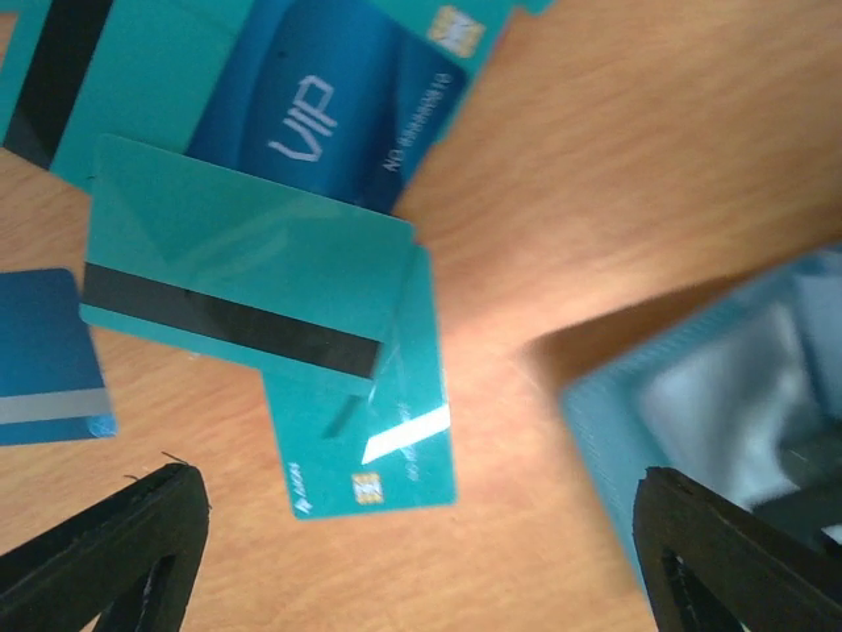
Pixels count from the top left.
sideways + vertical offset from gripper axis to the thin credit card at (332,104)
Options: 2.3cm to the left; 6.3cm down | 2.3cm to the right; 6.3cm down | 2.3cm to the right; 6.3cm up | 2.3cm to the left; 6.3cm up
2.3cm to the left; 6.3cm up
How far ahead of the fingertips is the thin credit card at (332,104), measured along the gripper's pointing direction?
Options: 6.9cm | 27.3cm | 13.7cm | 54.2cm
6.9cm
